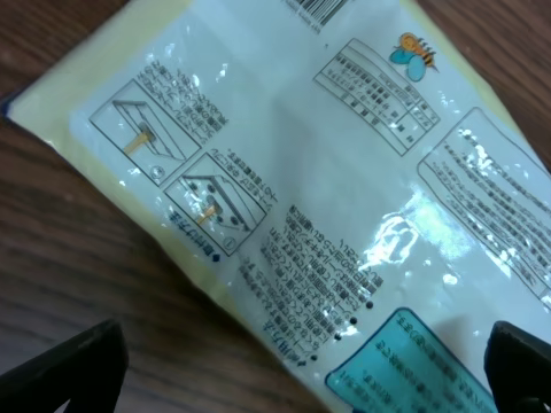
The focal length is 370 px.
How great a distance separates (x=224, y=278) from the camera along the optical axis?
118mm

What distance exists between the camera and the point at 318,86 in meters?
0.12

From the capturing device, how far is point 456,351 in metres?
0.12

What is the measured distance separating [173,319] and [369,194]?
8.3 cm

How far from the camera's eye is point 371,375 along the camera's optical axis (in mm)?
113

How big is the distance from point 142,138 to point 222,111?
0.03 m

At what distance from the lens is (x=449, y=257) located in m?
0.12

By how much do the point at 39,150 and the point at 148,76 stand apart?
0.05m

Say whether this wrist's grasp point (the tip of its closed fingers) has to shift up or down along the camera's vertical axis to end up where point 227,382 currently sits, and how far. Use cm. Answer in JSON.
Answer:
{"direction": "down", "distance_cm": 3.1}

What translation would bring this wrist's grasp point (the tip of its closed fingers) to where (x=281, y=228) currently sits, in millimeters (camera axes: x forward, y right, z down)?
(22, -5, -27)

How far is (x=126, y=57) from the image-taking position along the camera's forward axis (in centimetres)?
12.1

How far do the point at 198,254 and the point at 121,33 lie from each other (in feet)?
0.24

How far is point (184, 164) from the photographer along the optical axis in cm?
11.8

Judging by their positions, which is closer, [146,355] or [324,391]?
[324,391]

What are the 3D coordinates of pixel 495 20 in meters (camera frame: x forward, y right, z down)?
(0.182, 0.114, -0.097)

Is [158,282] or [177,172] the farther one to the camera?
[158,282]

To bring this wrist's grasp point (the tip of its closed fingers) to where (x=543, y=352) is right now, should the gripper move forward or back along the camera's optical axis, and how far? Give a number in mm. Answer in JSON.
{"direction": "back", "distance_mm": 25}

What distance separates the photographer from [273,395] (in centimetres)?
14.1

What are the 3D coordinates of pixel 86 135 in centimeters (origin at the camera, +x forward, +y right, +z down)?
(11.7, -5.7, -2.1)

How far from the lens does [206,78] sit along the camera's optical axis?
123 mm

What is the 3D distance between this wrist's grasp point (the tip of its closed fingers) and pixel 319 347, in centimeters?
2.1

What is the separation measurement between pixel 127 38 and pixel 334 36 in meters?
0.07

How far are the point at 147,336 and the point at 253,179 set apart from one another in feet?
0.23

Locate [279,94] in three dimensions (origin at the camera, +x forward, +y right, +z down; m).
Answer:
(0.123, 0.002, -0.037)
